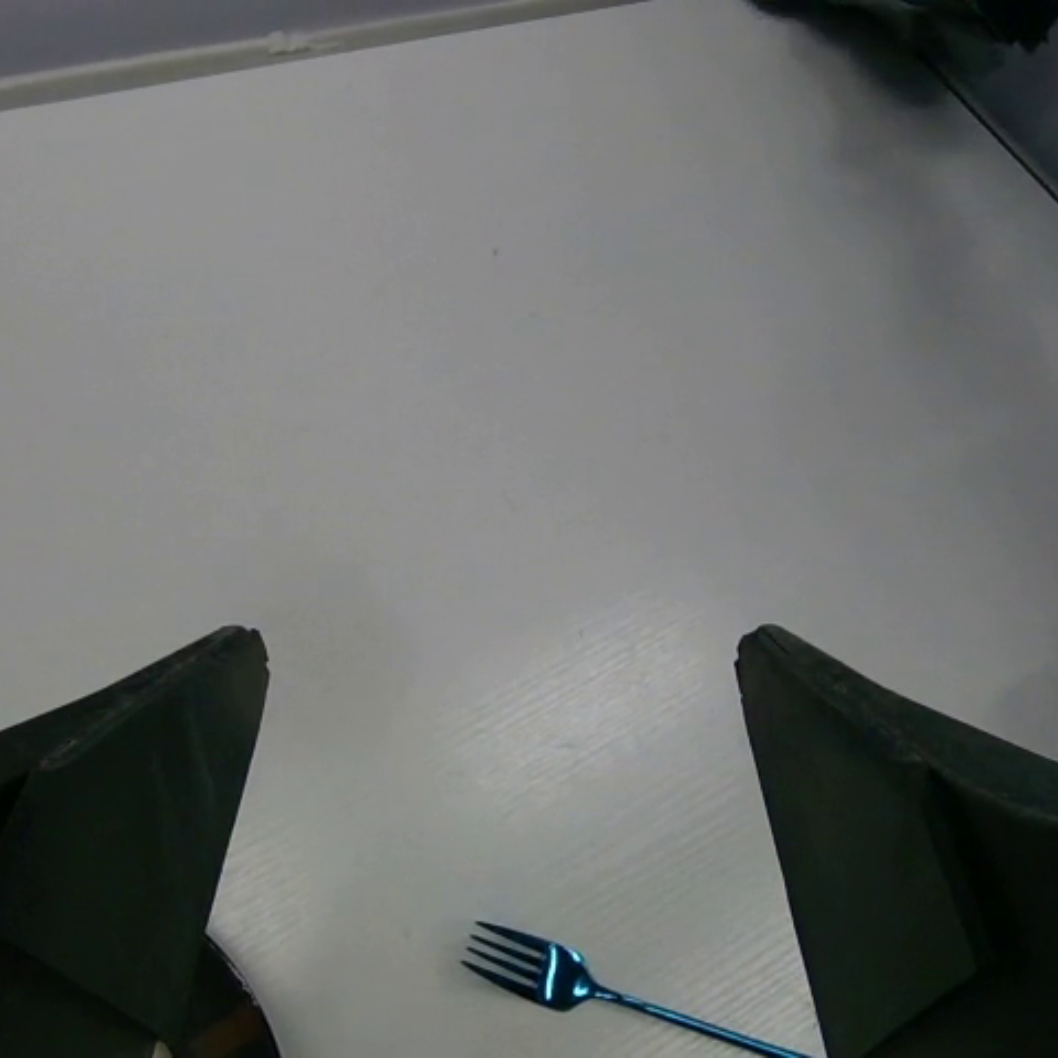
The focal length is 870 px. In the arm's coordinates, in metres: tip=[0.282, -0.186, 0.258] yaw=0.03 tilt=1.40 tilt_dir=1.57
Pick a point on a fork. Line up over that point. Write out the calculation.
Fork: pixel (545, 970)
Where the gripper would land: (411, 862)
Offset right in the image ≈ 0.057 m
Offset up in the image ≈ -0.042 m
Image right, in the arm's axes = (cos(yaw), sin(yaw)) = (cos(0.03), sin(0.03)) = (1.000, 0.030)
Image up, in the arm's axes = (-sin(yaw), cos(yaw)) = (-0.030, 1.000)
Move = offset right · image right + offset up · image up = 0.057 · (1.000, 0.030) + (-0.042) · (-0.030, 1.000) = (0.058, -0.040) m
Goal = tip + move = (0.282, -0.186) + (0.058, -0.040) = (0.340, -0.226) m
Distance to move = √(0.058² + (-0.040)²) = 0.070 m
Lined up before the move (within 0.02 m)? 0.070 ≥ 0.02, so no
